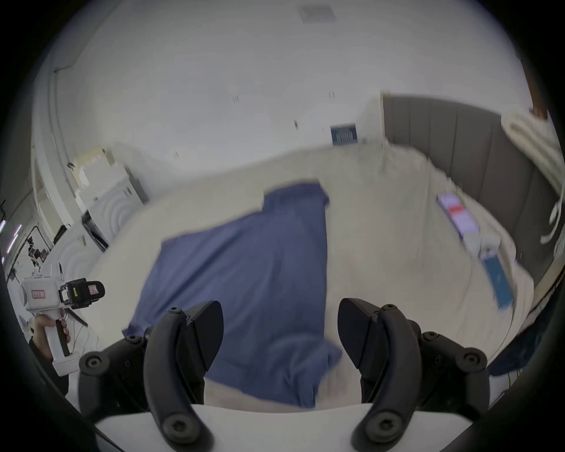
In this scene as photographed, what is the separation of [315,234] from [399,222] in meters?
0.220

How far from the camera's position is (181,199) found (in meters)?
0.910

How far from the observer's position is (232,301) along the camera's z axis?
317mm

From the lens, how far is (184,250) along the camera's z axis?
0.489 m

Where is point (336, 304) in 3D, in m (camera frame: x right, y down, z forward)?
(0.097, 0.141, 0.270)

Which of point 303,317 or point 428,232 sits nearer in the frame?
point 303,317

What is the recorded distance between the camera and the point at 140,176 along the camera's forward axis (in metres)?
1.231

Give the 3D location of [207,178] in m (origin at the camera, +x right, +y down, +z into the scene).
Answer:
(-0.537, -0.342, 1.092)

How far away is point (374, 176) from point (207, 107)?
1131 mm

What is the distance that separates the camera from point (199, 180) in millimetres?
1132

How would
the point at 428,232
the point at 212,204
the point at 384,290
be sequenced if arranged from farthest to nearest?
the point at 212,204 > the point at 428,232 > the point at 384,290

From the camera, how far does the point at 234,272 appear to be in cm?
37.6

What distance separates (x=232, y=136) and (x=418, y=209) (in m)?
1.153

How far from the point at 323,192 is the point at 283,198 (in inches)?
5.01

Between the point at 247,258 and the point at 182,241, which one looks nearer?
the point at 247,258

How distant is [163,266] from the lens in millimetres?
457

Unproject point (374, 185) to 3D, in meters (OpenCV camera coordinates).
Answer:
(0.304, -0.135, 0.489)

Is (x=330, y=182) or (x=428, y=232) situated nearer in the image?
(x=428, y=232)

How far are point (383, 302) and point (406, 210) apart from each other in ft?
0.876

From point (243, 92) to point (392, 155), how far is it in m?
0.958

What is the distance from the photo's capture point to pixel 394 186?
1.493 ft

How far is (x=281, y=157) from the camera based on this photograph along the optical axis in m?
1.013

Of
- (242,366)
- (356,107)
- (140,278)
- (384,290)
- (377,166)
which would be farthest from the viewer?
(356,107)
